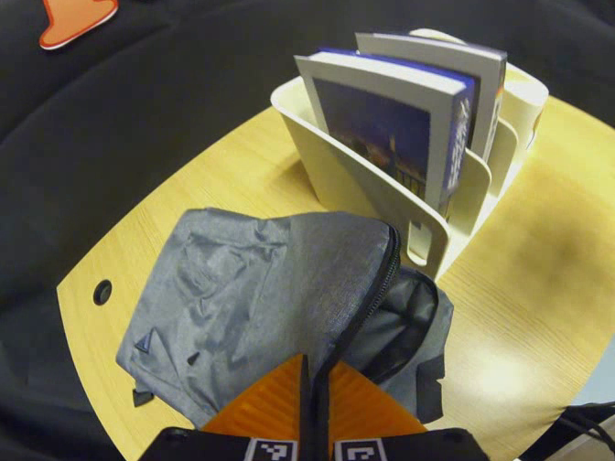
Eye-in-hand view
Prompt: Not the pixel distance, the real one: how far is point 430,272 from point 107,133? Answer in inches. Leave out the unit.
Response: 22.2

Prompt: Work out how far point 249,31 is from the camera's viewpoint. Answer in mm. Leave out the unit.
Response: 443

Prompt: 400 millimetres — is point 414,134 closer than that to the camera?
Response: yes

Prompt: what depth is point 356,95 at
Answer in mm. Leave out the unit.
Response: 229

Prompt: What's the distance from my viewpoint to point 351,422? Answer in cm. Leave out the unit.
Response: 8.0

